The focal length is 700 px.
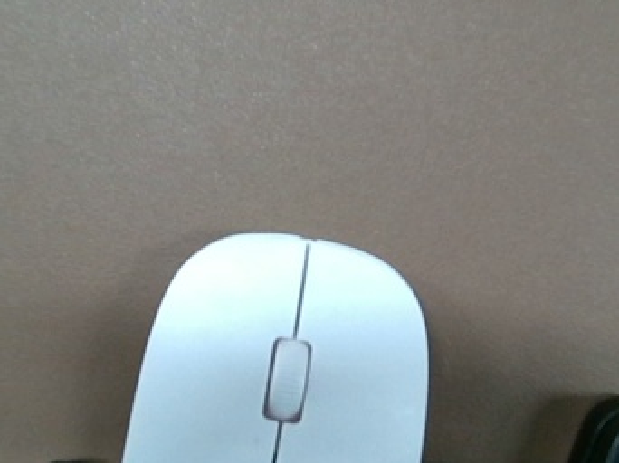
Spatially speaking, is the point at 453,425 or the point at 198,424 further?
the point at 453,425

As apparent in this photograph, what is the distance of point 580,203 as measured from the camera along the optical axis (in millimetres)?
153

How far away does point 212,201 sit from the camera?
0.151m

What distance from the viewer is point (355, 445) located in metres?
0.138

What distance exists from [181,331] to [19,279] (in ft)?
0.136

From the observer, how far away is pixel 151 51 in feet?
0.486

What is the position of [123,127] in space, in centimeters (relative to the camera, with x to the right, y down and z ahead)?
(-4.0, -2.2, 14.9)

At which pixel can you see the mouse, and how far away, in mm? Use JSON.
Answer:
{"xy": [277, 454], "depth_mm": 137}

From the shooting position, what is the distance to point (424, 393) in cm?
14.2

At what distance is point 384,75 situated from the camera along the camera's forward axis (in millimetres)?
150

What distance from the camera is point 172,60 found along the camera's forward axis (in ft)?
0.487

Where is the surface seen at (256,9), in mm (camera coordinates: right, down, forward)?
(-11, -47, 148)

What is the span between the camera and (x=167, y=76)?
149 mm

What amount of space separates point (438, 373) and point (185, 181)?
70 mm

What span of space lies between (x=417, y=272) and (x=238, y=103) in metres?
0.053
